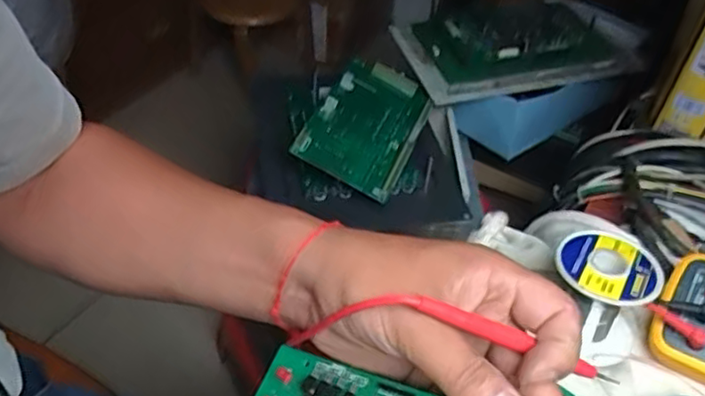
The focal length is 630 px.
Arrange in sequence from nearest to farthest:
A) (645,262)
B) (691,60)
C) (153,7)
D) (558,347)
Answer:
(558,347)
(645,262)
(691,60)
(153,7)

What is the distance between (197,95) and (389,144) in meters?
0.941

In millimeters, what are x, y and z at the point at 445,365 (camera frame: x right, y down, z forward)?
(40, 72, 269)

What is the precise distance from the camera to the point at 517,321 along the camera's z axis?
0.287m

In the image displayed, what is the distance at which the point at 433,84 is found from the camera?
0.837 metres

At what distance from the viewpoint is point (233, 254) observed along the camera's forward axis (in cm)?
32.3

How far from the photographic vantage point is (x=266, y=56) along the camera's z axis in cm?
186.2

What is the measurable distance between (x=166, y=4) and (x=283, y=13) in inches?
11.85

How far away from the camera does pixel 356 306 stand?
27.8 centimetres

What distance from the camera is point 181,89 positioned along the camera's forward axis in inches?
60.62

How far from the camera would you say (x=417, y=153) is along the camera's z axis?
2.597ft

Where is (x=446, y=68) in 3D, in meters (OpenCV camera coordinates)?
(0.127, -0.174, 0.847)

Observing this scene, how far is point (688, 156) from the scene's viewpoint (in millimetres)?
555

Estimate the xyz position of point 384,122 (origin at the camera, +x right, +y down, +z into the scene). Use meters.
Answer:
(0.039, -0.090, 0.747)

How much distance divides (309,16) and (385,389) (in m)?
1.487

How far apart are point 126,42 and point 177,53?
0.388 feet

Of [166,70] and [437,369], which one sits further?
[166,70]

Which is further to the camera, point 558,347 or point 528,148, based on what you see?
point 528,148

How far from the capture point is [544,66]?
33.33 inches

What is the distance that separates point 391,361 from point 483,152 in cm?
65.6

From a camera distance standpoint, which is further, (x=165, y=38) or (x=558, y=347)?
(x=165, y=38)

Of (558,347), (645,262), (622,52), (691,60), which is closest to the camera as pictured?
(558,347)

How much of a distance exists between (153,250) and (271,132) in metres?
1.286
